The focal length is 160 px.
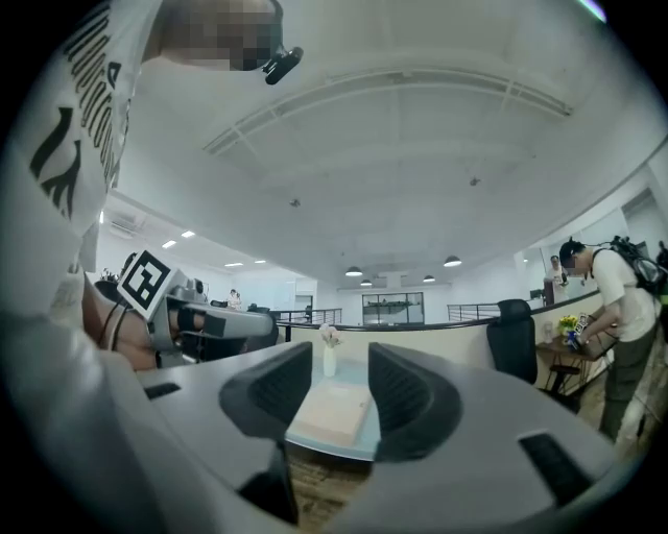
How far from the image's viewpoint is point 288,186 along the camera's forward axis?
3.008 metres

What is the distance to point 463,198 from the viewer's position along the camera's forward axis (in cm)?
310.6

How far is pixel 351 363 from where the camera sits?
41.25 inches

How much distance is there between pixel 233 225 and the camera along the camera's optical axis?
101.07 inches

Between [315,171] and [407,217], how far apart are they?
2.713m

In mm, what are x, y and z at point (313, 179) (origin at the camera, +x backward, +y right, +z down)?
(-2919, -553, -1696)

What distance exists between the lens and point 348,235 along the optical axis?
502.5cm

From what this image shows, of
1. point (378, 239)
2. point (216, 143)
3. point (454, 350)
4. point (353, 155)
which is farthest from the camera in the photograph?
point (378, 239)

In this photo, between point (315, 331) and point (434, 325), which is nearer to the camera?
point (434, 325)

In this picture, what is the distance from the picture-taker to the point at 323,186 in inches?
122.15

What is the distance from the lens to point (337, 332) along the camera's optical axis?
2.860 ft

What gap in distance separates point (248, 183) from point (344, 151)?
1932mm

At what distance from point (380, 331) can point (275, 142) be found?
2.936m

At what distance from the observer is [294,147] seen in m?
2.179

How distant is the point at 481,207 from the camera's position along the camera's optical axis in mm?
3225

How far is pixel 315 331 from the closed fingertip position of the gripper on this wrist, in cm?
124.9

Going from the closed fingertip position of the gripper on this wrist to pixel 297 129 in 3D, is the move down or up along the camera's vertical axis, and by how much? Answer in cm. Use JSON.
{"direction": "up", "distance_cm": 206.1}

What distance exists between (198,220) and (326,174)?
2.409 meters

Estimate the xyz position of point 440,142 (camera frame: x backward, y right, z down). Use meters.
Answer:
(-1.943, 1.651, -2.013)

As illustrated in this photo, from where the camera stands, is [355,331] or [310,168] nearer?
[355,331]

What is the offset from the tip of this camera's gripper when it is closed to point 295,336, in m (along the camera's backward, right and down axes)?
(-1.147, -0.382, 0.573)

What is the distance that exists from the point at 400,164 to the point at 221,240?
3.538m

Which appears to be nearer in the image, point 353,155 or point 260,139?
point 260,139

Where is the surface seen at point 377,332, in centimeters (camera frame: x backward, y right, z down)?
(-110.5, 27.1, 51.3)

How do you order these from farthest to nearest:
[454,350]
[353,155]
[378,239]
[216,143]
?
[378,239], [353,155], [216,143], [454,350]

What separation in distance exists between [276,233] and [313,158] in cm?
193.4

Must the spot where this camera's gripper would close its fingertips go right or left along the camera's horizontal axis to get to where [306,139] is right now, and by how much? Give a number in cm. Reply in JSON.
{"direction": "left", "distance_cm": 53.9}
